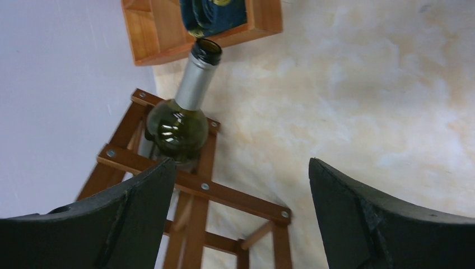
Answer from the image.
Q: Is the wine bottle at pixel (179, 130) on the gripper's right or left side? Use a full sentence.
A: Relative to the end effector, the wine bottle at pixel (179, 130) falls on the left.
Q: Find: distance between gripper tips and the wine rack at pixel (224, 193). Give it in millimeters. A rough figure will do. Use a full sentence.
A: Distance from the claw tips to the wine rack at pixel (224, 193) is estimated at 139 millimetres.
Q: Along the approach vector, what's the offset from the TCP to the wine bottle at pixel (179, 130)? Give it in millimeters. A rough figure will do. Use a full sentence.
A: To be level with the wine bottle at pixel (179, 130), the gripper must still advance 94 millimetres.
